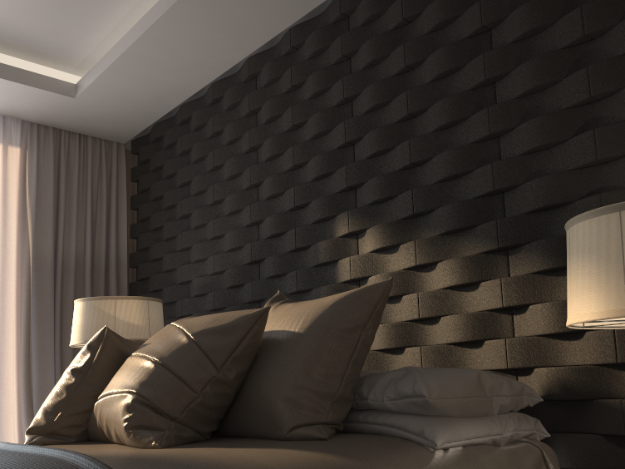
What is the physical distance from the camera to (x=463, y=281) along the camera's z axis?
8.26ft

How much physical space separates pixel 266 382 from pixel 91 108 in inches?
119

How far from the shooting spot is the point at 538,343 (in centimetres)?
226

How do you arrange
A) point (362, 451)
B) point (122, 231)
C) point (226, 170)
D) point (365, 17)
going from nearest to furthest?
1. point (362, 451)
2. point (365, 17)
3. point (226, 170)
4. point (122, 231)

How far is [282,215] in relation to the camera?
354 centimetres

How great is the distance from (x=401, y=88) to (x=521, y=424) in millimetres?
1437

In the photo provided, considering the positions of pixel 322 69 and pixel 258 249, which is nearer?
pixel 322 69

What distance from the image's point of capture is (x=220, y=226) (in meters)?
4.04

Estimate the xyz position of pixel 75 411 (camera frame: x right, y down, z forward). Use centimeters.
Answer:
(-78, 58, 245)

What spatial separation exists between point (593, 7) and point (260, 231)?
2039mm

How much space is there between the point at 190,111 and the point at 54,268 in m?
1.38

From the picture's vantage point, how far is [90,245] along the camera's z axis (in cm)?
492

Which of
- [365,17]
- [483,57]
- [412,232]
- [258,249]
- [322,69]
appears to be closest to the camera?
[483,57]

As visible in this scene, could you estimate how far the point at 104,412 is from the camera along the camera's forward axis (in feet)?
7.45

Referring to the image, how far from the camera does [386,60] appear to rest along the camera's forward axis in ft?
9.95

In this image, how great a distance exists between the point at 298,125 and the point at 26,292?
7.02 feet

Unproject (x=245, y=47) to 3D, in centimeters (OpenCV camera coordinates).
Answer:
(-34, -96, 384)

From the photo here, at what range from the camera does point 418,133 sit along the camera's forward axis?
284cm

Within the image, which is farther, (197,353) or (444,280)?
(444,280)

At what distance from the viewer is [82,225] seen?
5026 mm

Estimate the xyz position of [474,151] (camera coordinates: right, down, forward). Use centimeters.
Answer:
(57, -29, 256)

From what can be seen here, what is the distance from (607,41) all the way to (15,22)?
304 centimetres

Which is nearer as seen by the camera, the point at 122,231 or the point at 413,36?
the point at 413,36
